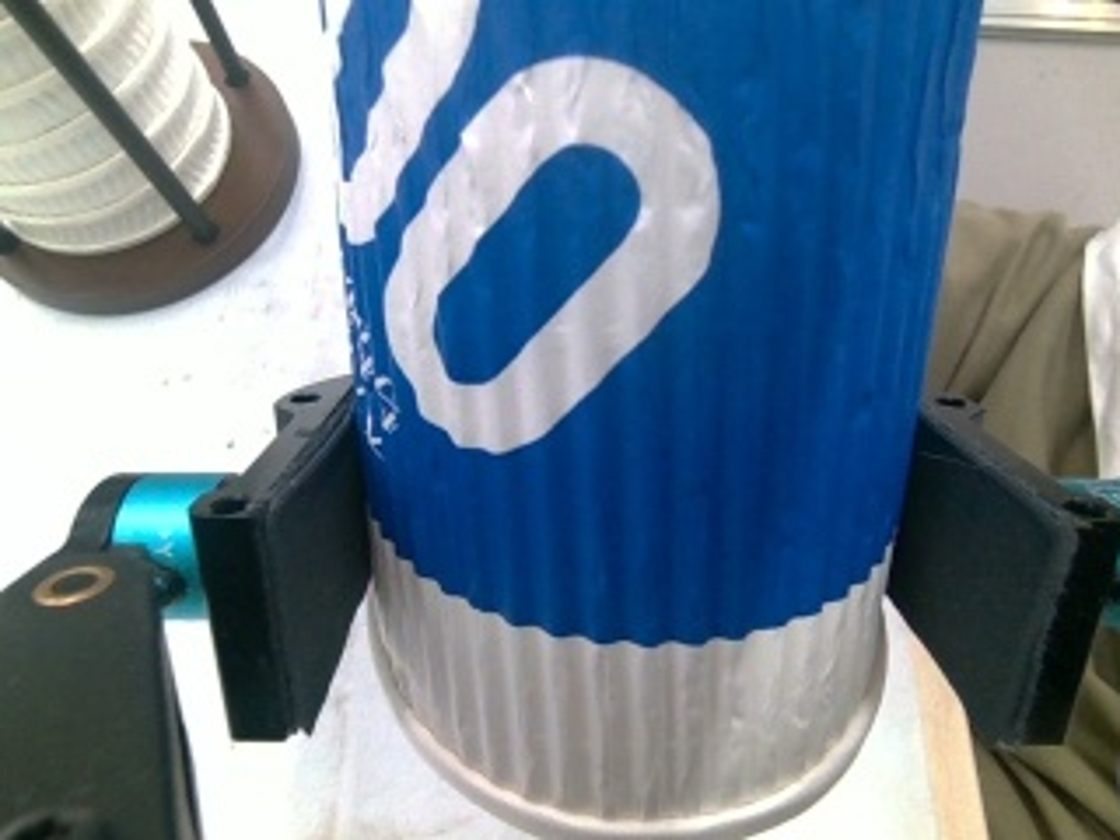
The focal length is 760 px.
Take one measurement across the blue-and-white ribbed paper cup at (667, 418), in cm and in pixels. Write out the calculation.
Real size: about 5.8 cm
Edges: (358, 418), (915, 418)
Apparent size = 915 - 358 = 557 px
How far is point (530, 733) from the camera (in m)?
0.08
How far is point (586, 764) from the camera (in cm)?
7.9
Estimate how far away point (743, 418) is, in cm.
6.6
